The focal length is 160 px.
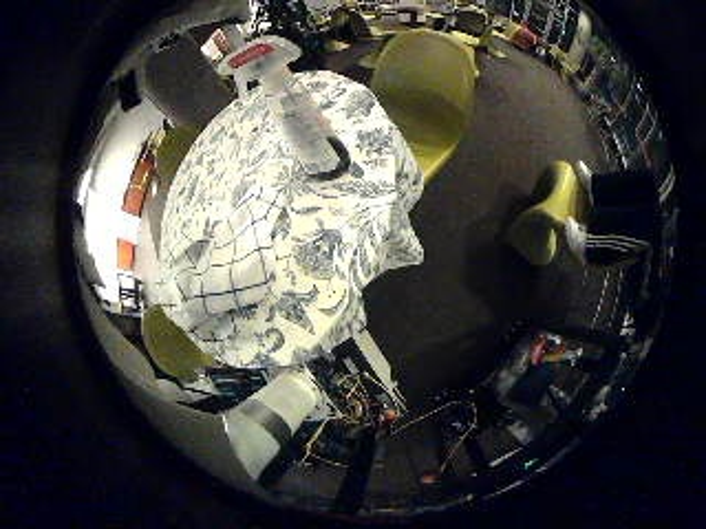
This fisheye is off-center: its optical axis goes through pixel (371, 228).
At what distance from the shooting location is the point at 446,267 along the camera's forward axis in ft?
3.310

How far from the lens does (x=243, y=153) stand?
34.8 cm

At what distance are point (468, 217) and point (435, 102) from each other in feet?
2.707

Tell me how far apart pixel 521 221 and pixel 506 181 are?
57.6 centimetres

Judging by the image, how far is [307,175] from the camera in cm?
30.0

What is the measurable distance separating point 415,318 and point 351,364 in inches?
20.25

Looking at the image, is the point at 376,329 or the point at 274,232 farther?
the point at 376,329

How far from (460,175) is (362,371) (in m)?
1.380

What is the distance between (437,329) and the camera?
90.0cm

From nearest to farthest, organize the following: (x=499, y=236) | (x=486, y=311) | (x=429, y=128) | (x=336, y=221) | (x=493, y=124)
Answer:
(x=336, y=221), (x=429, y=128), (x=486, y=311), (x=499, y=236), (x=493, y=124)

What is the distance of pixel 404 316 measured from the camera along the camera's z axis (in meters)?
0.944

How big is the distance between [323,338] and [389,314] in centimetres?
85.3

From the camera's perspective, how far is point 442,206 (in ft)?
3.698

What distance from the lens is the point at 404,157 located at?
0.399 meters

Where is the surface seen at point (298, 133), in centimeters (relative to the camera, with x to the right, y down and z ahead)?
(-9.4, -10.8, 18.0)

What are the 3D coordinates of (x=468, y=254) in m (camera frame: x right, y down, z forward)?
(0.632, 0.230, 1.017)

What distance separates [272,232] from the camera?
270 mm

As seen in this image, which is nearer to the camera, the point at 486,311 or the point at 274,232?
the point at 274,232

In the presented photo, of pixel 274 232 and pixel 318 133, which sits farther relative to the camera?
pixel 274 232

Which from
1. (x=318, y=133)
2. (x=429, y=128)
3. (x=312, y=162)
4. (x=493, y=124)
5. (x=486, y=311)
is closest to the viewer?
(x=318, y=133)

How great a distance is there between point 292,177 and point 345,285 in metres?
0.228

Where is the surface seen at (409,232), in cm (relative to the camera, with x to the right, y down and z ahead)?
(8.2, 2.8, 39.2)

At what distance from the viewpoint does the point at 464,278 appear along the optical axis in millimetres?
977
